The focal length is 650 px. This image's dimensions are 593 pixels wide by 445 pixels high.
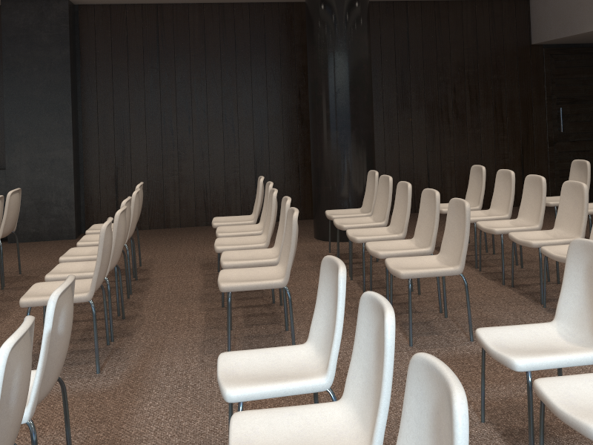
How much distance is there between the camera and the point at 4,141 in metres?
8.76

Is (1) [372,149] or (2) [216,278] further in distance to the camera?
(1) [372,149]

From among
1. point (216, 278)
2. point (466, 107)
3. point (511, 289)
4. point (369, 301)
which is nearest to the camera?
point (369, 301)

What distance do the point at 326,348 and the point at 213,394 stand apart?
1127 mm

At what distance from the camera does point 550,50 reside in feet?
31.6

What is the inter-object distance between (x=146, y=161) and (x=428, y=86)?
4243mm

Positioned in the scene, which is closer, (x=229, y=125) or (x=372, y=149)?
(x=372, y=149)

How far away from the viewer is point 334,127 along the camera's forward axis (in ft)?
25.0

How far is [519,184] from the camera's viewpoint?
32.5 feet

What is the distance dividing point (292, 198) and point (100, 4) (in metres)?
3.83

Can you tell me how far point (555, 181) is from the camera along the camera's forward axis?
1000cm

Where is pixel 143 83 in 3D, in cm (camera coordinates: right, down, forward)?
(-214, -192, 889)

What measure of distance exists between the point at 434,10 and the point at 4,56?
6036 mm

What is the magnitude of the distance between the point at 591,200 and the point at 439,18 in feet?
12.4

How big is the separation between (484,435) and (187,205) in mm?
6558

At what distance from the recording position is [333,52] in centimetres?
747

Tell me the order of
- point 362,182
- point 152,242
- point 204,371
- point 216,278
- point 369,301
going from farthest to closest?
point 152,242 > point 362,182 > point 216,278 > point 204,371 > point 369,301

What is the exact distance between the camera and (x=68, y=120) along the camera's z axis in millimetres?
8458

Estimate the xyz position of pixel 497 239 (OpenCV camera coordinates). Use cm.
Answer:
(231, 19, 762)

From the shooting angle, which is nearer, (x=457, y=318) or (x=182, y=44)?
(x=457, y=318)

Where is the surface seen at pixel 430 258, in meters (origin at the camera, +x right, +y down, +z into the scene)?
(0.96, 0.25, 4.77)

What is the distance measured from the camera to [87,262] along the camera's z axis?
5082mm

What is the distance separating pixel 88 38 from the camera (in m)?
8.69
